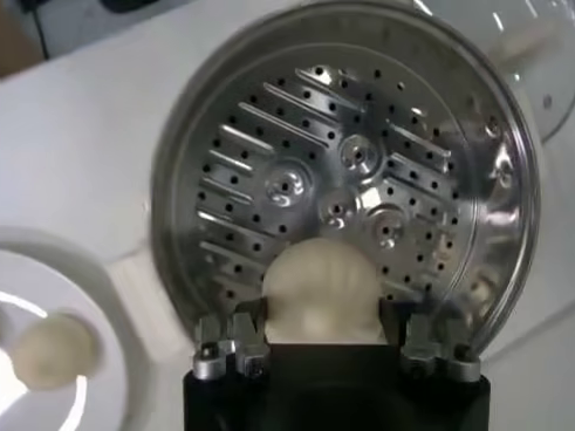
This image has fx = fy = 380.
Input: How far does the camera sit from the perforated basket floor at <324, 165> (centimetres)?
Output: Estimated at 32.8 cm.
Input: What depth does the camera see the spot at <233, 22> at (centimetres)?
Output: The depth is 45.4 cm.
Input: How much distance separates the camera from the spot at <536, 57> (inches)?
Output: 20.3 in.
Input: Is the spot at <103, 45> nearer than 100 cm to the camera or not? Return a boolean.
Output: true
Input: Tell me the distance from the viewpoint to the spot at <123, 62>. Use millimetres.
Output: Close to 439 mm.
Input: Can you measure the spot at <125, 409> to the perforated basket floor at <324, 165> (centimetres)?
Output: Just about 37.5 cm.
